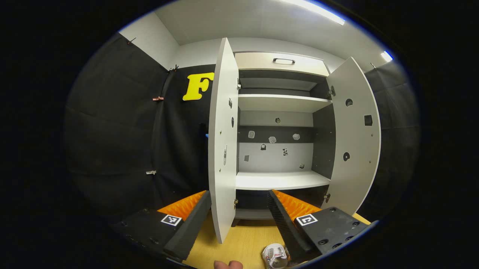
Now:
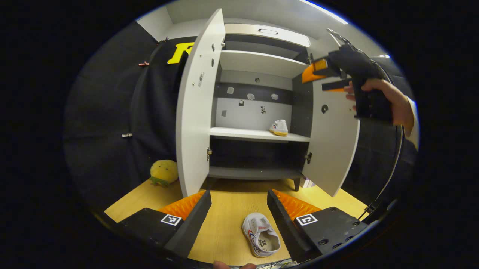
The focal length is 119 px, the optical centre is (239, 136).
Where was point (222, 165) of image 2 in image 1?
[247, 208]
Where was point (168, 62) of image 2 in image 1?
[183, 98]
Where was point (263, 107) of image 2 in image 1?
[285, 149]
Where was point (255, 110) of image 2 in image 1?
[277, 153]
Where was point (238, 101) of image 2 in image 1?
[260, 145]
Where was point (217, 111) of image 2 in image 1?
[240, 157]
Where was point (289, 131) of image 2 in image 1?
[311, 170]
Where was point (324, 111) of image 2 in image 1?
[345, 159]
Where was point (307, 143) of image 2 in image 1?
[327, 185]
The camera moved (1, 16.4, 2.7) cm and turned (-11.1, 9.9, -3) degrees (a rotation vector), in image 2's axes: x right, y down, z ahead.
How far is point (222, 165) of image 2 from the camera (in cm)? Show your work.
Same point in image 1: (247, 208)
Lens distortion: too large to triangulate
Depth ≈ 58.6 cm
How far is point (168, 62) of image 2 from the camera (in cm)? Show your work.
Same point in image 1: (183, 98)
Lens distortion: too large to triangulate
Depth ≈ 71.4 cm
